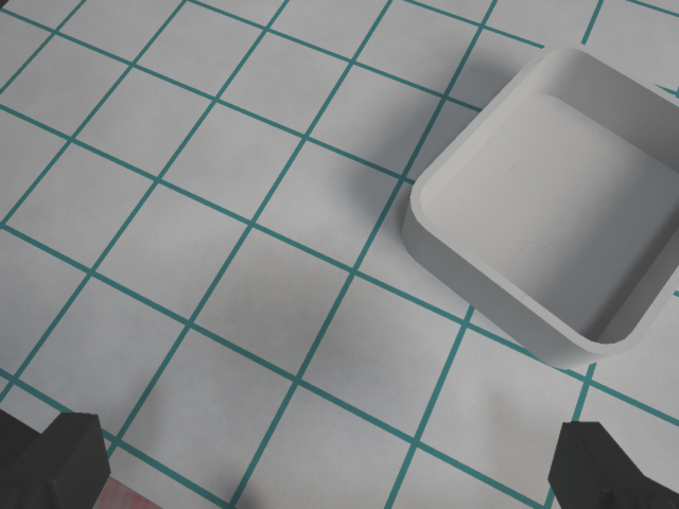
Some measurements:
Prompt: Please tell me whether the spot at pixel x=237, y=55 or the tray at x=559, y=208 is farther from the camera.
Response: spot at pixel x=237, y=55

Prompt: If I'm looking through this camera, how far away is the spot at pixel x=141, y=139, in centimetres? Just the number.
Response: 21.7

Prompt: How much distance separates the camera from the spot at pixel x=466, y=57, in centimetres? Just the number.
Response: 23.0

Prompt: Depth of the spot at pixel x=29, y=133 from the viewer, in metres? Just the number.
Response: 0.220

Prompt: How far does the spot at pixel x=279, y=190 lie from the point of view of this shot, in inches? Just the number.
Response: 8.1

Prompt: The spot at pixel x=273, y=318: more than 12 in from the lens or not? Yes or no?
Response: No

